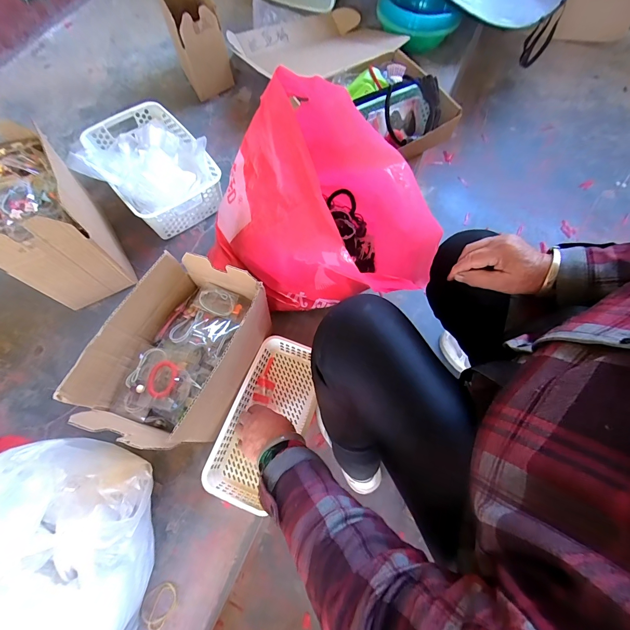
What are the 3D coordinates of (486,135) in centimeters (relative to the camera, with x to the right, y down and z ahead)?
(59.6, -62.3, 110.8)

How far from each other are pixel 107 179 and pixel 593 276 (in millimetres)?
810

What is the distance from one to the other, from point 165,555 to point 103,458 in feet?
0.608

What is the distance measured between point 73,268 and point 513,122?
140.0 centimetres

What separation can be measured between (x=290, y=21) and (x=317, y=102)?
0.797 m

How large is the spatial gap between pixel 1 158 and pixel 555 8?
1533 millimetres

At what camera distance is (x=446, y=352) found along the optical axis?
0.802 metres

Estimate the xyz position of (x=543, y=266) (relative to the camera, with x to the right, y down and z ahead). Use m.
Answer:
(0.274, -0.058, 0.380)

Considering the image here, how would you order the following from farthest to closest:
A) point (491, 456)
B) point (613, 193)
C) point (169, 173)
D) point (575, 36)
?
point (575, 36) → point (613, 193) → point (169, 173) → point (491, 456)

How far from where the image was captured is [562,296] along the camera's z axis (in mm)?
382

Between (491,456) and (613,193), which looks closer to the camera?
(491,456)

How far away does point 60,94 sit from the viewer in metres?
0.892

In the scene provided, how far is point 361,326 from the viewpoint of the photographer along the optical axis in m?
0.386

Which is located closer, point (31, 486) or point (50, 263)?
point (31, 486)

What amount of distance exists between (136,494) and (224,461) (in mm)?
140

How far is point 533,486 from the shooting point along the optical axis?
198 millimetres

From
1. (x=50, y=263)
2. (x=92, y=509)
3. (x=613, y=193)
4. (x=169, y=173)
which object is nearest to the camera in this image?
(x=92, y=509)

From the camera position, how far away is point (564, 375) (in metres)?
0.223

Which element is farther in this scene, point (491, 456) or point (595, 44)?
point (595, 44)

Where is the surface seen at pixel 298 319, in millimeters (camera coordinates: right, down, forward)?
(-34, 9, 639)

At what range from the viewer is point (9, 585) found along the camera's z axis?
37.6 cm

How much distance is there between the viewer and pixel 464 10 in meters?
0.898

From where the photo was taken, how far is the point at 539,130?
3.612 feet
